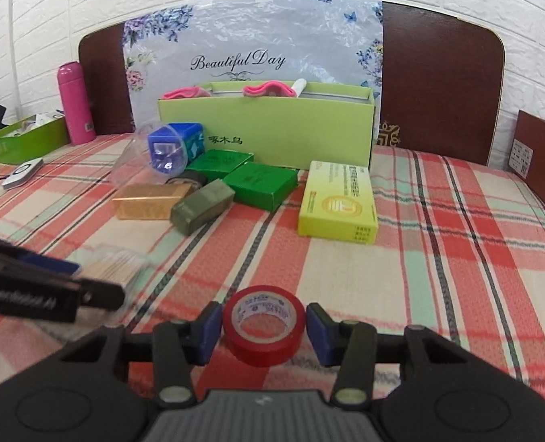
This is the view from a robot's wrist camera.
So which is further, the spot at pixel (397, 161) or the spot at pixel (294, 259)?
From the camera's viewpoint, the farther of the spot at pixel (397, 161) and the spot at pixel (294, 259) is the spot at pixel (397, 161).

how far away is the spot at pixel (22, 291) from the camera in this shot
The spot at pixel (22, 291) has a depth from the camera of 9.1 cm.

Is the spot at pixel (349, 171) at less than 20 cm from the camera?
no

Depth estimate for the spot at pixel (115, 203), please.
The z-distance from the camera to the spot at pixel (115, 203) is 27.6 cm.

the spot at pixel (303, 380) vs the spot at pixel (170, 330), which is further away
Of the spot at pixel (303, 380) and the spot at pixel (170, 330), the one farther from the camera is the spot at pixel (303, 380).

